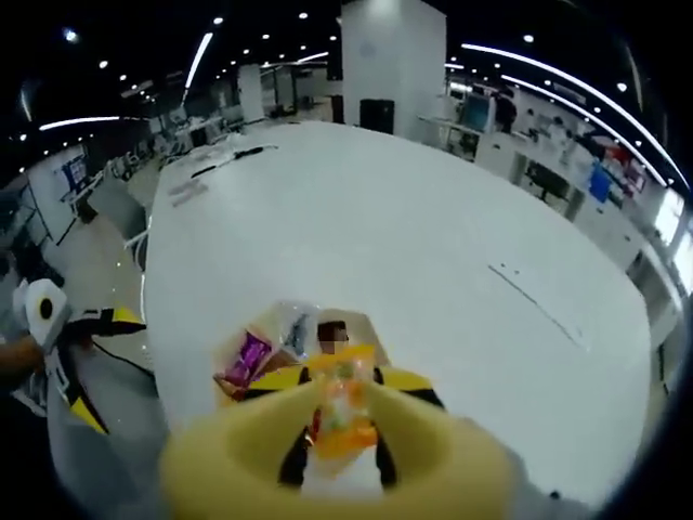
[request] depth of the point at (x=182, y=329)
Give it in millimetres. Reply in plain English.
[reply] In this image, the depth of the point at (x=182, y=329) is roughly 281 millimeters.
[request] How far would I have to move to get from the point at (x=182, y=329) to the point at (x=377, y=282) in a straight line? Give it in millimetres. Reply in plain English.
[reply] Taking depth into account, the point at (x=182, y=329) and the point at (x=377, y=282) are 318 millimeters apart.
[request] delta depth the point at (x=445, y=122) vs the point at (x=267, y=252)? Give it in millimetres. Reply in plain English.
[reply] The extra depth of the point at (x=445, y=122) over the point at (x=267, y=252) is 1435 millimeters.
